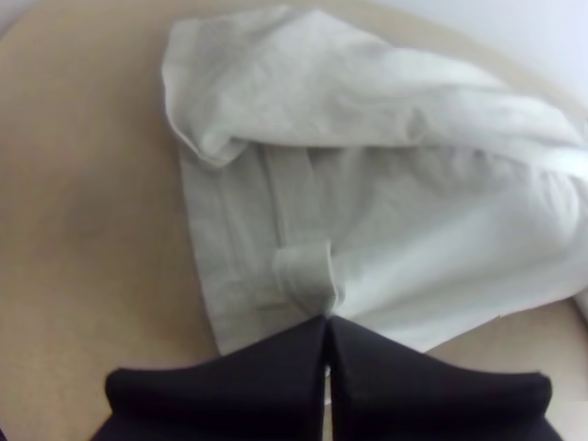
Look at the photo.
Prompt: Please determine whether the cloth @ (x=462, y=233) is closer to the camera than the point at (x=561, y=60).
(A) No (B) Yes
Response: (B)

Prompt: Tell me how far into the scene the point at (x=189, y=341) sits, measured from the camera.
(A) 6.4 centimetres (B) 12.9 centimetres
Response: (B)

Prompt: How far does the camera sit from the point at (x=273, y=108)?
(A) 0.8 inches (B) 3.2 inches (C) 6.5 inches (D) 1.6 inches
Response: (C)

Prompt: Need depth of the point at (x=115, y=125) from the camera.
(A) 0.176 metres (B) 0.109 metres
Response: (A)

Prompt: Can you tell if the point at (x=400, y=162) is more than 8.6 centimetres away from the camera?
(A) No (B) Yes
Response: (B)

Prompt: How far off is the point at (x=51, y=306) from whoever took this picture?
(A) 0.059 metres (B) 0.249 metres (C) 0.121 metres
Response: (C)

